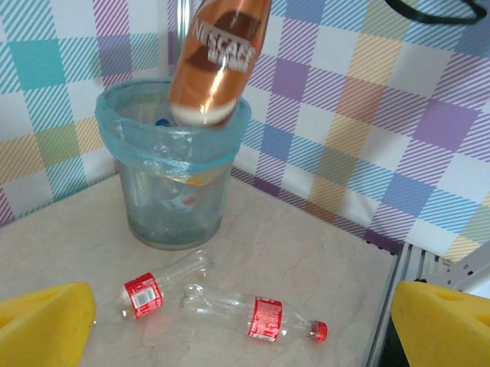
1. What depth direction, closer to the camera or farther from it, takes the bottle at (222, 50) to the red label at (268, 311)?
farther
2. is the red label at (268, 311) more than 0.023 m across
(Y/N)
Y
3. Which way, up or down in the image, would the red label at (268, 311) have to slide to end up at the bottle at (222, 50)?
up
